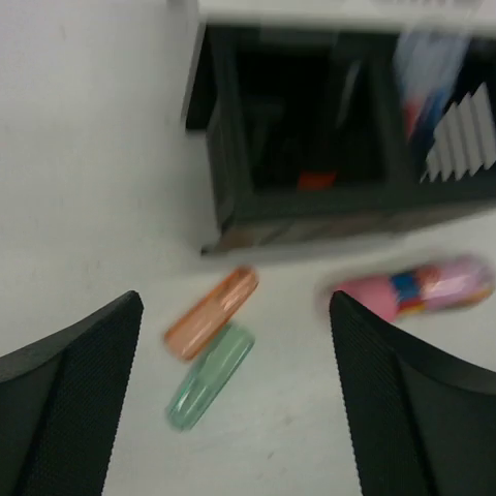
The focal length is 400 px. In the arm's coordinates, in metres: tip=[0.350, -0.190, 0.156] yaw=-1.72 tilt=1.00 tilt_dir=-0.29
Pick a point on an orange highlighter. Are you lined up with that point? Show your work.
Orange highlighter: at (188, 336)
Spot straight below the gripper: (196, 313)
Offset right in the image ≈ -0.006 m
Offset up in the image ≈ -0.015 m
Image right, in the arm's axes = (cos(yaw), sin(yaw)) = (cos(-1.72), sin(-1.72)) = (-0.149, -0.989)
Image up, in the arm's axes = (-sin(yaw), cos(yaw)) = (0.989, -0.149)
Move = offset right · image right + offset up · image up = -0.006 · (-0.149, -0.989) + (-0.015) · (0.989, -0.149) = (-0.014, 0.008) m
Target = tip + move = (0.350, -0.190) + (-0.014, 0.008) = (0.336, -0.182) m
Length of the move = √((-0.014)² + 0.008²) = 0.016 m
Lined up (within 0.02 m)? 0.016 < 0.02, so yes
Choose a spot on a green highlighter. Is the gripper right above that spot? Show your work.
Green highlighter: at (213, 369)
Spot straight below the gripper: (196, 313)
Offset right in the image ≈ 0.012 m
Offset up in the image ≈ -0.039 m
Image right, in the arm's axes = (cos(yaw), sin(yaw)) = (cos(-1.72), sin(-1.72)) = (-0.149, -0.989)
Image up, in the arm's axes = (-sin(yaw), cos(yaw)) = (0.989, -0.149)
Move = offset right · image right + offset up · image up = 0.012 · (-0.149, -0.989) + (-0.039) · (0.989, -0.149) = (-0.040, -0.006) m
Target = tip + move = (0.350, -0.190) + (-0.040, -0.006) = (0.310, -0.196) m
Length of the move = √((-0.040)² + (-0.006)²) = 0.040 m
Lined up (within 0.02 m)? 0.040 ≥ 0.02, so no
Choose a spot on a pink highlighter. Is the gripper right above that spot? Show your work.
Pink highlighter: at (461, 281)
Spot straight below the gripper: (196, 313)
Offset right in the image ≈ 0.194 m
Offset up in the image ≈ 0.023 m
Image right, in the arm's axes = (cos(yaw), sin(yaw)) = (cos(-1.72), sin(-1.72)) = (-0.149, -0.989)
Image up, in the arm's axes = (-sin(yaw), cos(yaw)) = (0.989, -0.149)
Move = offset right · image right + offset up · image up = 0.194 · (-0.149, -0.989) + 0.023 · (0.989, -0.149) = (-0.006, -0.195) m
Target = tip + move = (0.350, -0.190) + (-0.006, -0.195) = (0.344, -0.385) m
Length of the move = √((-0.006)² + (-0.195)²) = 0.195 m
Lined up (within 0.02 m)? 0.195 ≥ 0.02, so no
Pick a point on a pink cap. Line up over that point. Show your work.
Pink cap: at (374, 291)
Spot straight below the gripper: (196, 313)
Offset right in the image ≈ 0.123 m
Offset up in the image ≈ 0.015 m
Image right, in the arm's axes = (cos(yaw), sin(yaw)) = (cos(-1.72), sin(-1.72)) = (-0.149, -0.989)
Image up, in the arm's axes = (-sin(yaw), cos(yaw)) = (0.989, -0.149)
Move = offset right · image right + offset up · image up = 0.123 · (-0.149, -0.989) + 0.015 · (0.989, -0.149) = (-0.003, -0.124) m
Target = tip + move = (0.350, -0.190) + (-0.003, -0.124) = (0.347, -0.314) m
Length of the move = √((-0.003)² + (-0.124)²) = 0.124 m
Lined up before the move (within 0.02 m)? 0.124 ≥ 0.02, so no
